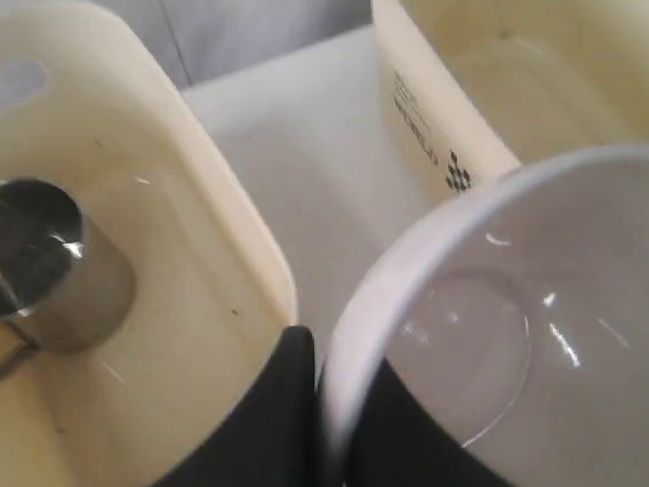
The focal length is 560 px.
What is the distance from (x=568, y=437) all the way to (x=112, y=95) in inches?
11.93

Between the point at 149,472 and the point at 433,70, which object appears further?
the point at 149,472

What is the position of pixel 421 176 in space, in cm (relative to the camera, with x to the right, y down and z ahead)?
(6.7, -4.7, 39.1)

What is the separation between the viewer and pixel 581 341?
0.154 meters

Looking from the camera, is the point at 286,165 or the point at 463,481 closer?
the point at 463,481

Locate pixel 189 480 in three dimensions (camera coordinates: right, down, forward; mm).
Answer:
(-16, 27, 67)

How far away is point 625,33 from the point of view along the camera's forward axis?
37.6cm

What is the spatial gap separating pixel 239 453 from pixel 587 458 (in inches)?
4.51

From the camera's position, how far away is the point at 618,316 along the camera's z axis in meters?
0.149

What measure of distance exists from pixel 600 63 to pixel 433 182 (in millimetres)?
161

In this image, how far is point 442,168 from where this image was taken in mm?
338

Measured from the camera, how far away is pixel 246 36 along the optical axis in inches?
20.08

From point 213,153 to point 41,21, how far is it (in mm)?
138

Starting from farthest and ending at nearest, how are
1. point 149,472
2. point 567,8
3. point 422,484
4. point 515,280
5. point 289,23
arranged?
point 289,23, point 567,8, point 149,472, point 515,280, point 422,484

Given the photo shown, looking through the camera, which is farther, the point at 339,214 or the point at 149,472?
the point at 339,214

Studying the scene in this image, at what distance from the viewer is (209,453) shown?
0.242 ft

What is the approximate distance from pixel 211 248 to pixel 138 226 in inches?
2.28

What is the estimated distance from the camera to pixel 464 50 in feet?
1.474

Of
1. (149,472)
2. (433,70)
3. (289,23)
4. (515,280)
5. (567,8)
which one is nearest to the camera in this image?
(515,280)

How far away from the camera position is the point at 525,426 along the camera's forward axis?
155mm

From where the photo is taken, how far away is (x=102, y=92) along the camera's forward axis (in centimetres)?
33.8

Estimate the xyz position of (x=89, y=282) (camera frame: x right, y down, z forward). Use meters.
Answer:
(-0.135, 0.022, 0.325)

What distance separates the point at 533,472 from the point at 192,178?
0.276m
